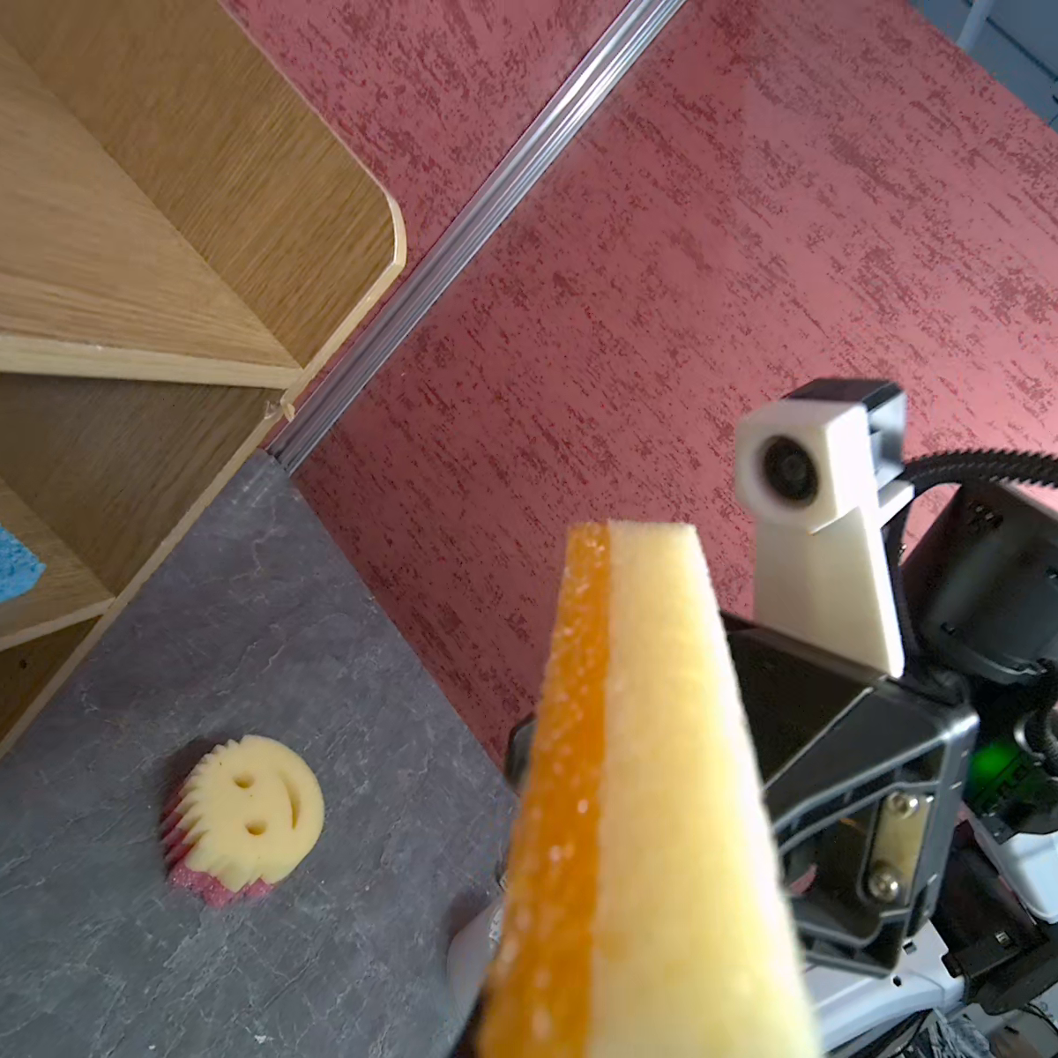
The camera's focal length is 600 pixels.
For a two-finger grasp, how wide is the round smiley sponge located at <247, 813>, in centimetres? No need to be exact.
9 centimetres or so.

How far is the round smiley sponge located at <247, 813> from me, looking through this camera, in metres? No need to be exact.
Looks like 0.42 metres.

